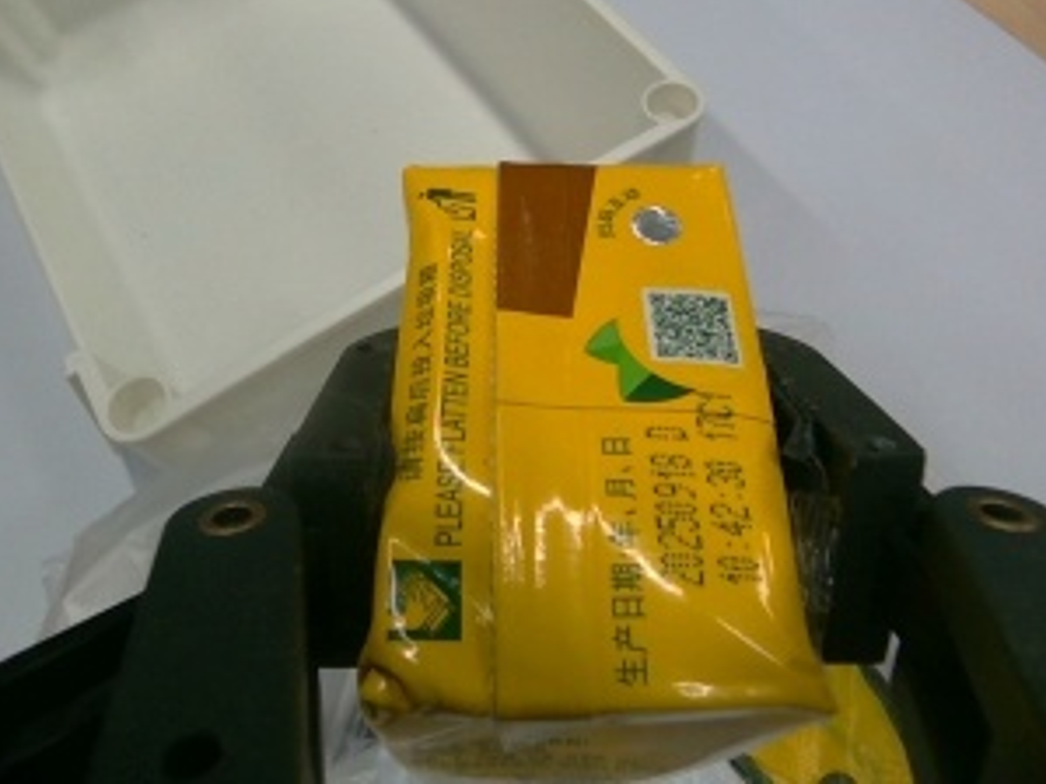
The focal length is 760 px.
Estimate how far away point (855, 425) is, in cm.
7.8
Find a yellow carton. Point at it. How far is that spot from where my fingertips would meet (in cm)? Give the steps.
Where the fingertips would meet: pixel (590, 407), depth ~ 11.2 cm
Yellow carton: pixel (585, 652), depth ~ 7.0 cm
Ahead = object depth - fingertip depth = 7.0 - 11.2 = -4.2 cm
Right of the fingertips ~ -0.4 cm
Down from the fingertips ~ 2.0 cm
Straight-line distance = sqrt(ahead**2 + right**2 + down**2) = sqrt((-4.2)**2 + (-0.4)**2 + 2.0**2) = 4.7 cm
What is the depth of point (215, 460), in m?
0.202
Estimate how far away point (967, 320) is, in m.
0.274
